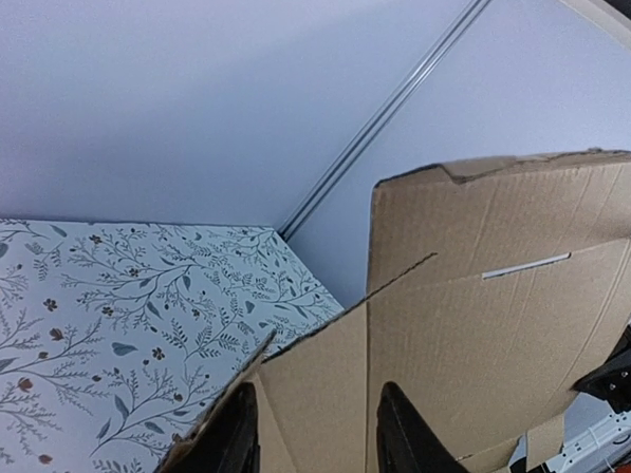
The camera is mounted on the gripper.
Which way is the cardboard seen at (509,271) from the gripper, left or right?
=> Right.
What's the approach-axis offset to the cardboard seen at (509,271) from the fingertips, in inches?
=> 3.2 inches.
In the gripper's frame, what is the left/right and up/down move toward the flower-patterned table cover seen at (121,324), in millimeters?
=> Left: 241 millimeters, then down: 194 millimeters.
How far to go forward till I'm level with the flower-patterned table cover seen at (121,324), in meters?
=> 0.226 meters.
